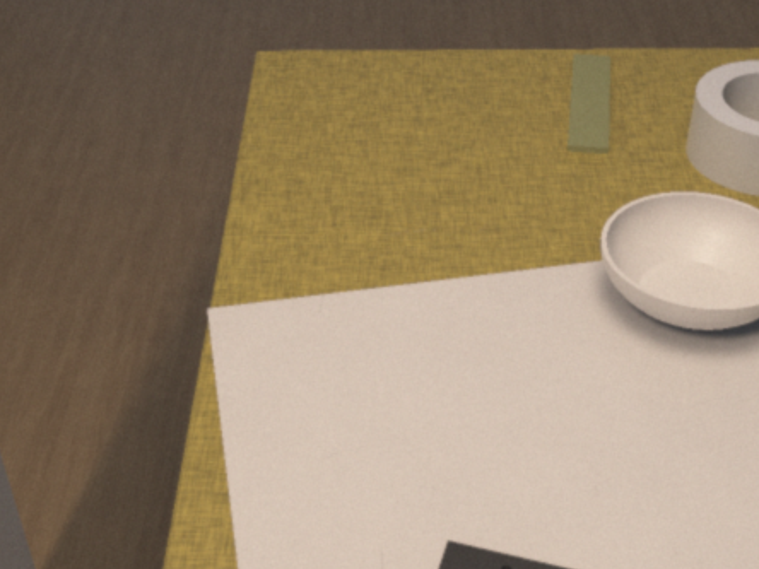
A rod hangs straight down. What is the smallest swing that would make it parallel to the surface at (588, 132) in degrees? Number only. 90
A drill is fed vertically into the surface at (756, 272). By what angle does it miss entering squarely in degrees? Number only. 41
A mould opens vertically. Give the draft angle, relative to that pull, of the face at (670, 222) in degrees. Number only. 35
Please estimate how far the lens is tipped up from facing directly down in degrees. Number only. 52
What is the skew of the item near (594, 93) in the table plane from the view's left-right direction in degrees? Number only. 81
